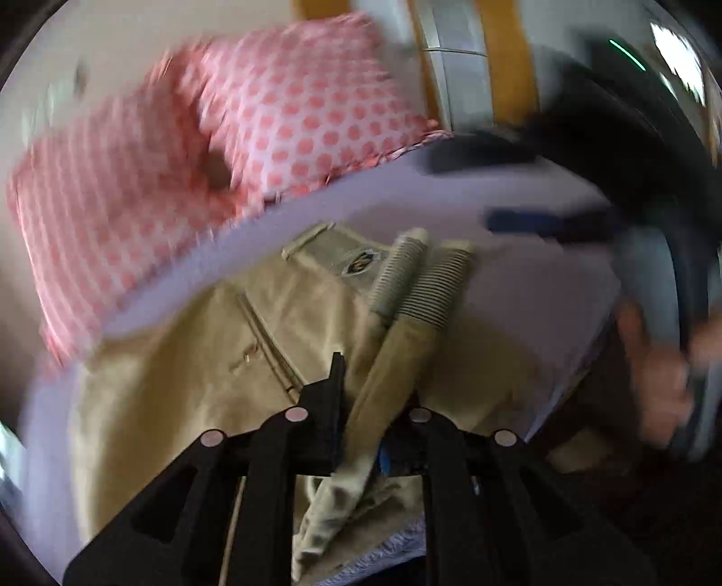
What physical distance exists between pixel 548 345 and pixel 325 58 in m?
0.567

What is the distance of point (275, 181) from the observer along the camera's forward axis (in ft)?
1.372

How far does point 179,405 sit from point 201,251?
11.09 inches

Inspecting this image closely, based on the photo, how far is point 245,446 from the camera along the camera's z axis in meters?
0.068

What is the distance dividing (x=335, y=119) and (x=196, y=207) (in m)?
0.277

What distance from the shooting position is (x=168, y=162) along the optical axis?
374mm

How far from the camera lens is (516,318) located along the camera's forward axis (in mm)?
144

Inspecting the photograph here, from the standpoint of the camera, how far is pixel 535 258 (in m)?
0.177

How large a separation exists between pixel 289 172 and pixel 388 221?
23.9cm

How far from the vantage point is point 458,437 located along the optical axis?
66 millimetres

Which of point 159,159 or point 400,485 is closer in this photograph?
point 400,485

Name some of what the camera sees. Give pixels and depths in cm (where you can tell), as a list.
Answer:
- khaki pants (189, 360): 16.5 cm
- lavender bed sheet (519, 288): 16.1 cm
- ribbed cuffs (423, 276)

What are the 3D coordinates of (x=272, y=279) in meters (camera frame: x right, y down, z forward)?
(-0.068, -0.012, 0.209)

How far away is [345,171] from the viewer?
0.453m

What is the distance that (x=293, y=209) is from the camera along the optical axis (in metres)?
0.375

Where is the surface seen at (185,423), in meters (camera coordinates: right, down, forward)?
(-0.110, 0.081, 0.136)

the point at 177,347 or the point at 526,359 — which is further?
the point at 177,347

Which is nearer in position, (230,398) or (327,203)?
(230,398)
